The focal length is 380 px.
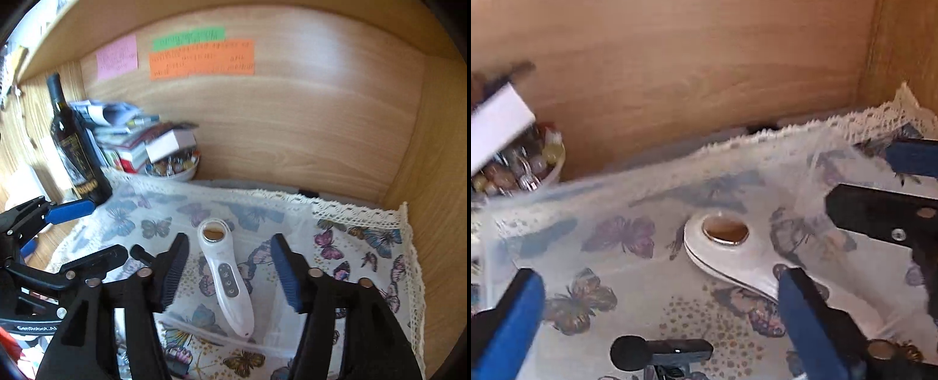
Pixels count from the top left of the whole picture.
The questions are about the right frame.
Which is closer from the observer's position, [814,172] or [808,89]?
[814,172]

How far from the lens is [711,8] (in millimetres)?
339

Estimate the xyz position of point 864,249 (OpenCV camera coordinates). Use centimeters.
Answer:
(13.2, 4.9, 28.6)

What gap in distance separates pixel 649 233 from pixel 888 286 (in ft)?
0.63

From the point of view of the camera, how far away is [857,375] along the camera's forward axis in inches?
2.60

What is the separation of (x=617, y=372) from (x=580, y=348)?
1.13 inches

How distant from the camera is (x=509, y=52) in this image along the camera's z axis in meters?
0.28

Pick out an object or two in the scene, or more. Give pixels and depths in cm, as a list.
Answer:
- small black microphone (659, 353): 18.2 cm

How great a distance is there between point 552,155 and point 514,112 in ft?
0.17

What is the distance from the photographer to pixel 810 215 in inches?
12.34

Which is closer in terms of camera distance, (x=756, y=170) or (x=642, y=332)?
(x=642, y=332)

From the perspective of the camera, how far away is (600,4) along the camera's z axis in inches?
11.41

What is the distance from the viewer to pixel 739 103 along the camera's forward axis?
423 mm

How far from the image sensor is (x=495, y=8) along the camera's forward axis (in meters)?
0.25

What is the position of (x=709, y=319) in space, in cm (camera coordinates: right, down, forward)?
(0.5, 8.3, 23.1)

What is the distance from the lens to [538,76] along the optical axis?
30.2cm

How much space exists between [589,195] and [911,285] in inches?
10.52

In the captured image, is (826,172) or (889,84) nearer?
(826,172)
